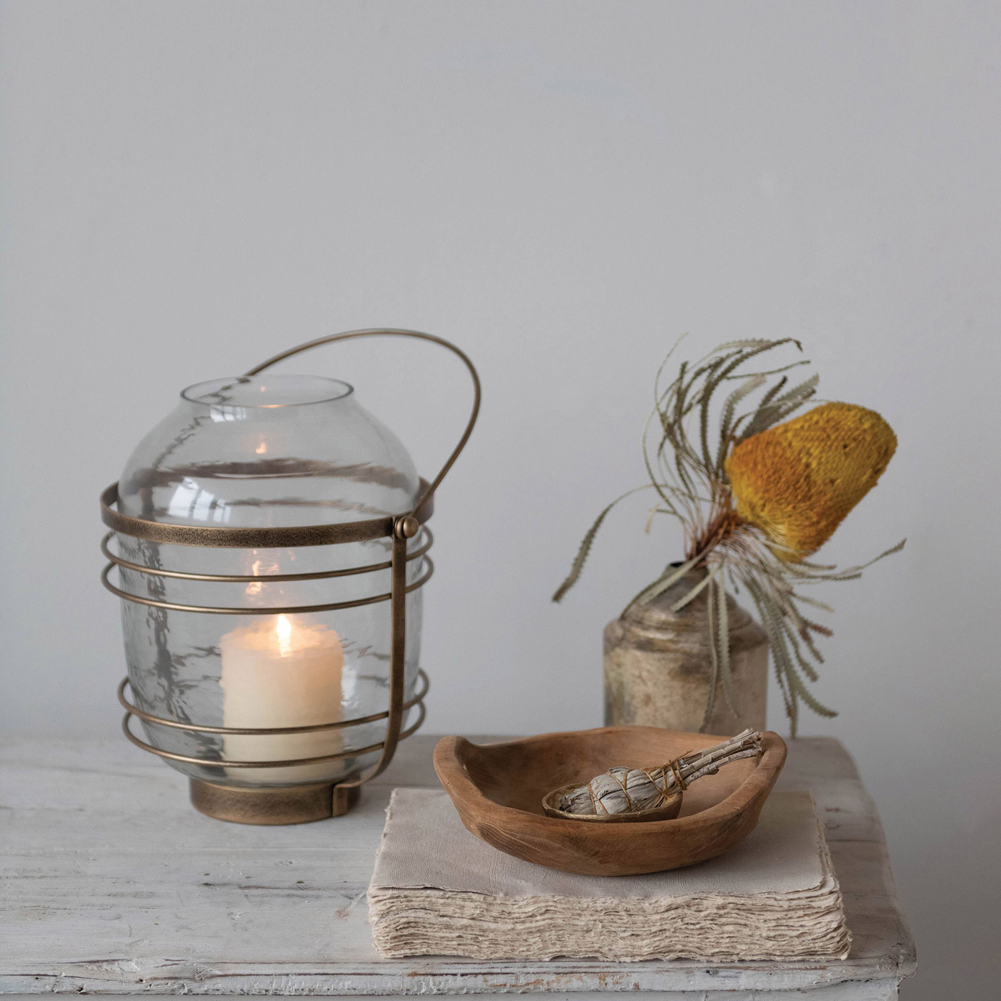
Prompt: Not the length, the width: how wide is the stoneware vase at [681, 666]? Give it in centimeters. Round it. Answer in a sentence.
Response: The estimated width of the stoneware vase at [681, 666] is 11 centimeters.

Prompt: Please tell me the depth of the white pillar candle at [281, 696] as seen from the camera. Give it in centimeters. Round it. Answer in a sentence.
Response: The depth of the white pillar candle at [281, 696] is 105 centimeters.

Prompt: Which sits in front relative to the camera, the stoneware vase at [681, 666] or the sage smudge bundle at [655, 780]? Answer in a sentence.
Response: In the comparison between the stoneware vase at [681, 666] and the sage smudge bundle at [655, 780], the closer to the camera is the sage smudge bundle.

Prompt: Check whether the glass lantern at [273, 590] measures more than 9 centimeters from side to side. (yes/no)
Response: yes

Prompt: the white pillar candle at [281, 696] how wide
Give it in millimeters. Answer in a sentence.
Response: Edge to edge, the white pillar candle at [281, 696] spans 76 millimeters.

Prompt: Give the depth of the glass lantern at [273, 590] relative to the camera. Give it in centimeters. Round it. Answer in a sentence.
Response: Seen from the camera, the glass lantern at [273, 590] lies at a depth of 106 centimeters.

